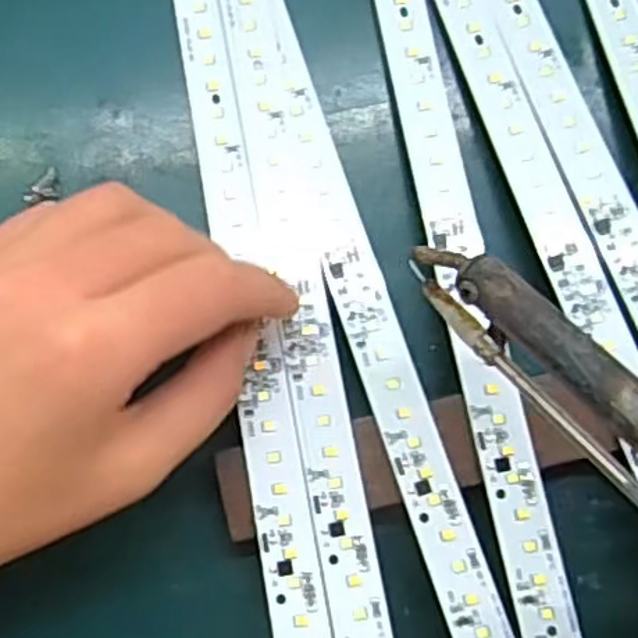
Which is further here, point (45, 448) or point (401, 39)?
point (401, 39)

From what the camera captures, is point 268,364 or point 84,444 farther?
point 268,364

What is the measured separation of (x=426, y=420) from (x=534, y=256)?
0.068 m

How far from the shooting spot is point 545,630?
0.833ft

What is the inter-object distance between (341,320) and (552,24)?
132 mm

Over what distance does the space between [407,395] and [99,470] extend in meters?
0.106

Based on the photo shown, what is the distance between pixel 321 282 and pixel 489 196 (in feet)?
0.216

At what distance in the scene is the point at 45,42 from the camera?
0.967 feet

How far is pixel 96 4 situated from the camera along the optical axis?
298mm

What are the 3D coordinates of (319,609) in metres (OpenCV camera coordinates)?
(0.000, 0.089, 0.252)

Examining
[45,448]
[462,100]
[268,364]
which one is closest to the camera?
[45,448]

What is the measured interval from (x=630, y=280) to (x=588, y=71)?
77 mm

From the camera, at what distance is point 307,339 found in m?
0.272

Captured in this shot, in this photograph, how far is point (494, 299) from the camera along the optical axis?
213 mm

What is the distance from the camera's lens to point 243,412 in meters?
0.266

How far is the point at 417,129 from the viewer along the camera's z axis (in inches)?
11.47

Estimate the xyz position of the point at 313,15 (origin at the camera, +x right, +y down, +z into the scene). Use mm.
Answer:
(-2, -107, 299)

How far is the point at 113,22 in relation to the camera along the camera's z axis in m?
0.296

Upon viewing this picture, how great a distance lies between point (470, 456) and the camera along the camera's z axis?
10.48 inches

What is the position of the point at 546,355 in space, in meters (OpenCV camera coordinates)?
(0.054, 0.009, 0.202)

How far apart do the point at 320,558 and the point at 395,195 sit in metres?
0.125

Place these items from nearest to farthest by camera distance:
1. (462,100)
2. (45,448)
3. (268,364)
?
(45,448) → (268,364) → (462,100)

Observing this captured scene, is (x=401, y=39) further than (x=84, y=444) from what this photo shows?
Yes
